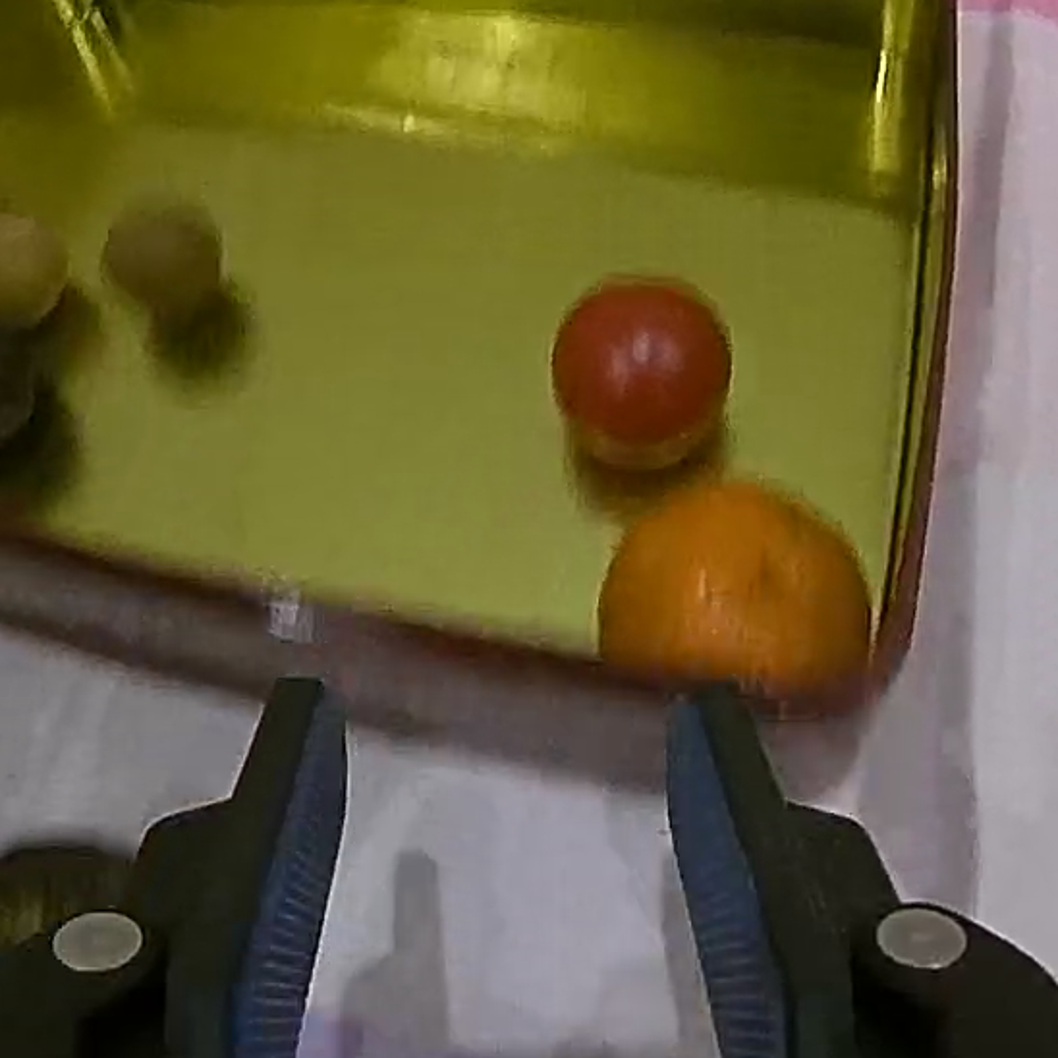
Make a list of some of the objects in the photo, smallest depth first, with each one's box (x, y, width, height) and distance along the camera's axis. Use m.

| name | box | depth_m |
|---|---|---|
| orange object | [599, 479, 274, 214] | 0.161 |
| red tomato | [552, 278, 178, 191] | 0.195 |
| small brown round fruit | [102, 199, 124, 131] | 0.240 |

